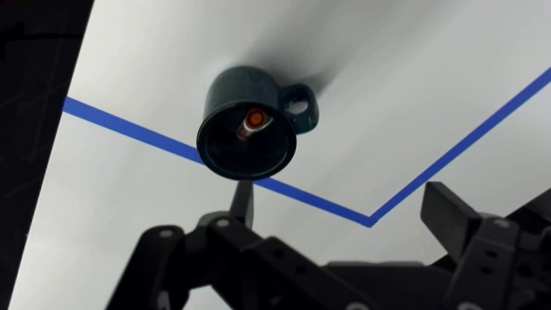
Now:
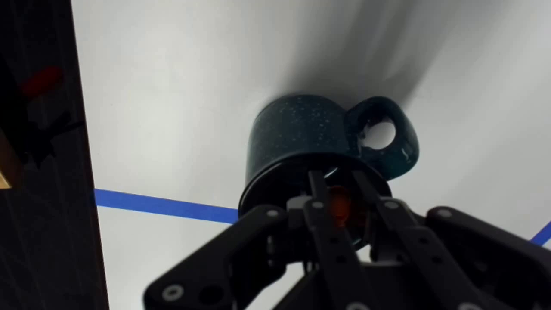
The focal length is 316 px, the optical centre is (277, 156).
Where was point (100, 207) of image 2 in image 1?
[65, 113]
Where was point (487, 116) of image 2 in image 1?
[366, 117]
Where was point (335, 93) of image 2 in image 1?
[277, 74]
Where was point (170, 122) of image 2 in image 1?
[151, 60]
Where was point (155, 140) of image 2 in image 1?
[135, 70]
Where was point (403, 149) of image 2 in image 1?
[309, 117]
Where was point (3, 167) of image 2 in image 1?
out of view
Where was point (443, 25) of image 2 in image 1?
[351, 50]
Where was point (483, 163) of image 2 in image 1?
[358, 149]
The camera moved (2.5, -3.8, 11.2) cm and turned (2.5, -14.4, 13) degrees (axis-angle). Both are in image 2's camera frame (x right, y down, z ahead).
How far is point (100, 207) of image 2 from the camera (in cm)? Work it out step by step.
Match in image 1: (65, 113)
Lens distortion: small
With the camera's turn undone = (65, 113) rotated by (-2.5, 14.4, -13) degrees = (163, 166)
Disparity in x = 163 - 100 = 63 px
Pixels from centre = 163 - 277 = -114 px
Depth = (focal length * move right - pixels from centre * move ahead) / disparity = (316 * 2.5 - (-114) * 11.2) / 63 = (790 - (-1276.8)) / 63 = 2066.8 / 63 = 32.8 cm
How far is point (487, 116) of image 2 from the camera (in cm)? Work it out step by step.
Match in image 1: (366, 117)
Lens distortion: small
With the camera's turn undone = (366, 117) rotated by (-2.5, 14.4, -13) degrees = (448, 97)
Disparity in x = 448 - 487 = -39 px
Pixels from centre = 448 - 277 = 171 px
Depth = (focal length * move right - pixels from centre * move ahead) / disparity = (316 * 2.5 - 171 * 11.2) / (-39) = (790 - 1915.2) / (-39) = -1125.2 / (-39) = 28.9 cm
